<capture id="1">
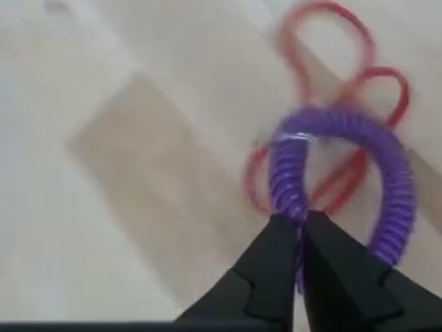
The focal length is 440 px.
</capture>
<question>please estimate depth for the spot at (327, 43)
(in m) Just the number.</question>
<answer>0.154</answer>
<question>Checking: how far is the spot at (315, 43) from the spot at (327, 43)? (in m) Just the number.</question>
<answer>0.004</answer>
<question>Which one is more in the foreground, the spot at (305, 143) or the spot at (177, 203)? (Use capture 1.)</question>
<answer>spot at (305, 143)</answer>
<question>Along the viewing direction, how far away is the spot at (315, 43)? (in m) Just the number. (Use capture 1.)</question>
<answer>0.156</answer>
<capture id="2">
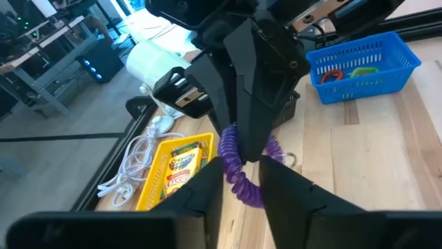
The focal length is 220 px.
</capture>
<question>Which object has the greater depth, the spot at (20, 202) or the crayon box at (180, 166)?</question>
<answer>spot at (20, 202)</answer>
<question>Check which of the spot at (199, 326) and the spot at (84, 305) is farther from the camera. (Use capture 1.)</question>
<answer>spot at (84, 305)</answer>
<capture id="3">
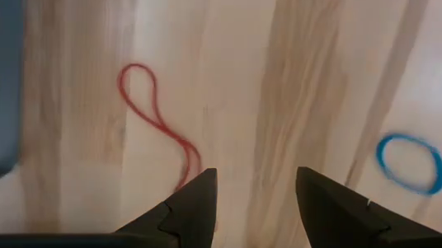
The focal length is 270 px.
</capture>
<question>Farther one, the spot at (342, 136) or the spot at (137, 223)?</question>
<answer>spot at (342, 136)</answer>
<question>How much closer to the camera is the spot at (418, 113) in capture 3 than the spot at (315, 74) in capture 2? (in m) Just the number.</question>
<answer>0.247</answer>
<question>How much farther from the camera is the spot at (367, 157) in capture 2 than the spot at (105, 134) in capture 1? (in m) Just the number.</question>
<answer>0.137</answer>
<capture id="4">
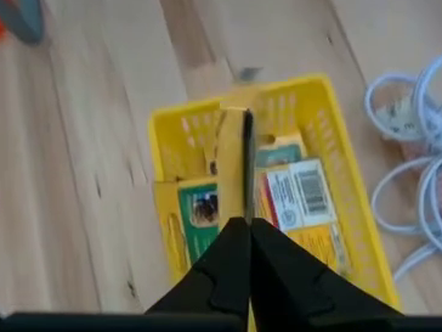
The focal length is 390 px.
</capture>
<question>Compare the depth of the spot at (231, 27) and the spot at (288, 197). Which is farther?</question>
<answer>spot at (231, 27)</answer>
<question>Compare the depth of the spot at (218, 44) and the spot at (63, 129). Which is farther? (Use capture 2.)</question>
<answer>spot at (63, 129)</answer>
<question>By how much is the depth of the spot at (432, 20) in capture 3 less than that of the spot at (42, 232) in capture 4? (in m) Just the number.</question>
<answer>0.101</answer>
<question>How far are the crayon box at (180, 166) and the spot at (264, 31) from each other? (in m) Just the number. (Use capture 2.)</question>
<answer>0.302</answer>
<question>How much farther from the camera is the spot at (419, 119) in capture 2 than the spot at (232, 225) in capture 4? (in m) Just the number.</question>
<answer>0.233</answer>
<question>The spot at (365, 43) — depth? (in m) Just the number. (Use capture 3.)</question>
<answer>0.186</answer>
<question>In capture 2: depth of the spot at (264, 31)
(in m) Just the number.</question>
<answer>0.129</answer>
